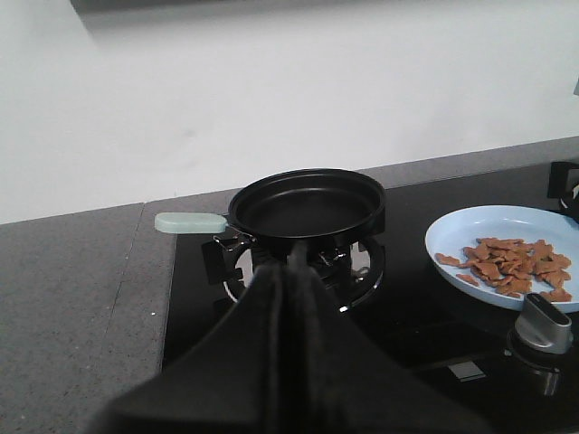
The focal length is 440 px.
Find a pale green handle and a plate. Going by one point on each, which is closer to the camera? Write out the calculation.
Pale green handle: pixel (167, 221), depth ≈ 38.0 cm
Plate: pixel (457, 230), depth ≈ 52.7 cm
Compare the depths: 38.0 < 52.7
Answer: pale green handle
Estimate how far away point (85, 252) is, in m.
0.59
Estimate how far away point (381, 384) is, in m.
0.07
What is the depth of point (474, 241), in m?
0.51
